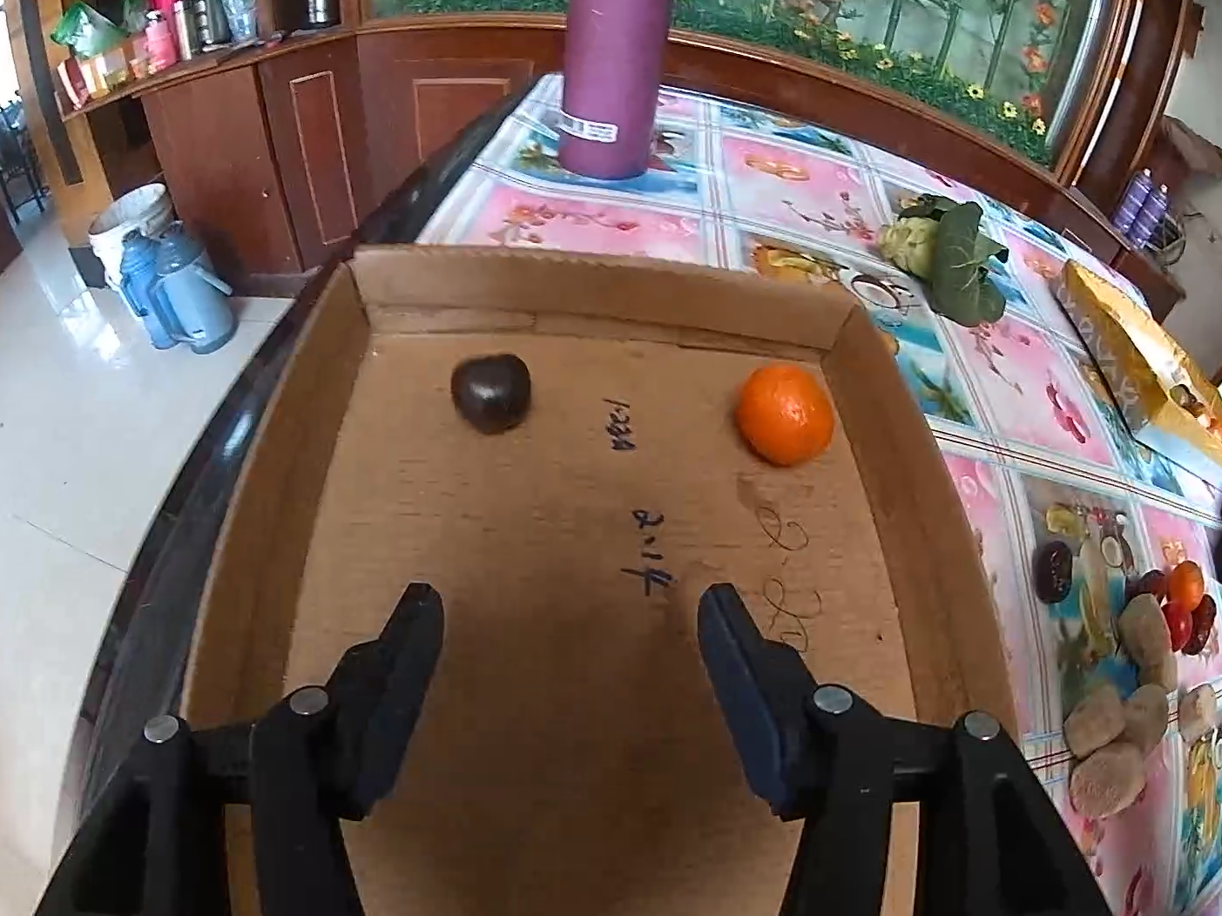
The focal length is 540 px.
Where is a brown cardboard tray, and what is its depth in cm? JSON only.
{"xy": [571, 831], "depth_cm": 11.0}
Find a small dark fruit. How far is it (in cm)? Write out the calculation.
Pixel: (494, 383)
Opposite edges: (487, 355), (496, 432)
Apparent span = √((496 - 487)² + (432 - 355)²) = 78 px
Physical span ≈ 2.6 cm
Depth = focal length × physical span / apparent span = 540 × 2.6 / 78 = 18.0 cm
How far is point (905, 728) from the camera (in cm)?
6.4
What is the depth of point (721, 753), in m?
0.124
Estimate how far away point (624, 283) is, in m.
0.193
